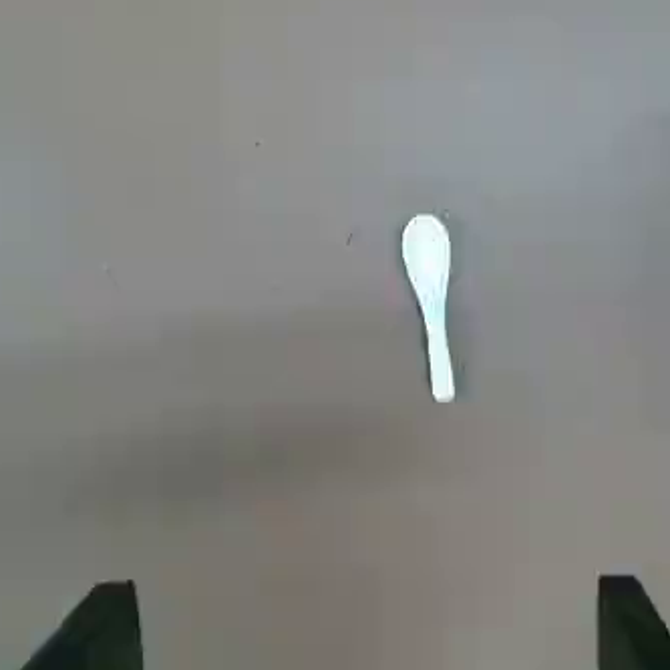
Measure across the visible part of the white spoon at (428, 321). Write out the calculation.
Physical size ~ 13.9 cm
Edges: (425, 214), (430, 389)
Apparent size = sqrt((430 - 425)**2 + (389 - 214)**2) = 175 px
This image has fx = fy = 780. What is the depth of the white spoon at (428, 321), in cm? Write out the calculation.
Distance = focal length * physical size / apparent size = 780 * 13.9 / 175 = 62.0 cm
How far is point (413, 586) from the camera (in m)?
0.645
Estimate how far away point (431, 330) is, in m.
0.608
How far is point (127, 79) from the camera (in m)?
0.590
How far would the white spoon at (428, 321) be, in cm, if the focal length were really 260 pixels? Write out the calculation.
Distance = focal length * physical size / apparent size = 260 * 13.9 / 175 = 20.7 cm
